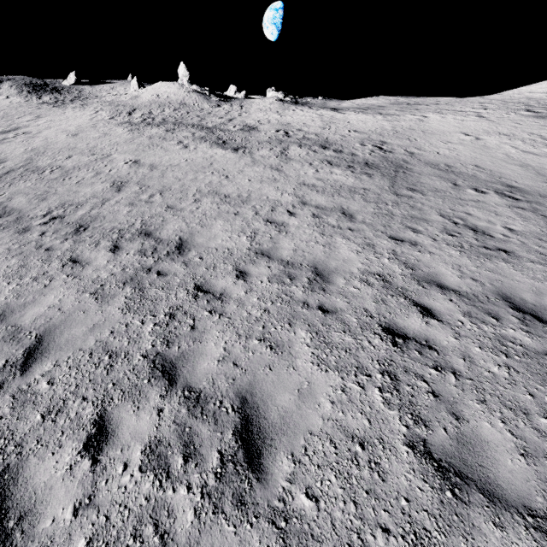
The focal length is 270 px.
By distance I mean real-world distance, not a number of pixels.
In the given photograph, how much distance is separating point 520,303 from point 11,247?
13342 mm

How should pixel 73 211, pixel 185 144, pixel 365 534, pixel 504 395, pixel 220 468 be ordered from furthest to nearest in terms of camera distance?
pixel 185 144 → pixel 73 211 → pixel 504 395 → pixel 220 468 → pixel 365 534

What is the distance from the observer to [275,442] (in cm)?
342

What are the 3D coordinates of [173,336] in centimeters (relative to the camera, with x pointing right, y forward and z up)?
(-184, 502, -115)

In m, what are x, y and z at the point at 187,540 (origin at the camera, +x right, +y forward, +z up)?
(-0.84, 2.67, -2.61)

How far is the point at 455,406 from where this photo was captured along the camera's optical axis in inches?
149

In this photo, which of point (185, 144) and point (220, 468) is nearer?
point (220, 468)

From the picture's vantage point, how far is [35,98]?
44.7m

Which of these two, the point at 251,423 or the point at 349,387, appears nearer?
the point at 251,423

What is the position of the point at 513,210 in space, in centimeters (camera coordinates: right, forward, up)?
(868, 990, 227)

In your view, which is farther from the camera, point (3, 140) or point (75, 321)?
point (3, 140)

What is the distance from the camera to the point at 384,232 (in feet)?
28.1

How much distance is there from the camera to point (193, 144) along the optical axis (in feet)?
62.9

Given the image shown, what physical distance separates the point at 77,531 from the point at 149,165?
53.7ft

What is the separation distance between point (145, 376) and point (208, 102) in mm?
42399

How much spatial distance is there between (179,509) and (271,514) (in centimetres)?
97

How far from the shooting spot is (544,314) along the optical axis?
5352mm

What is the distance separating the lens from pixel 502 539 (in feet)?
8.61

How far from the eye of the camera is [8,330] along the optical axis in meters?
5.24

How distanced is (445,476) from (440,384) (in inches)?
51.4

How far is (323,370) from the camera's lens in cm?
430

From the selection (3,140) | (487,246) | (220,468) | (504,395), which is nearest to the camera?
(220,468)

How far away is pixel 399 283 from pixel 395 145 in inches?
611
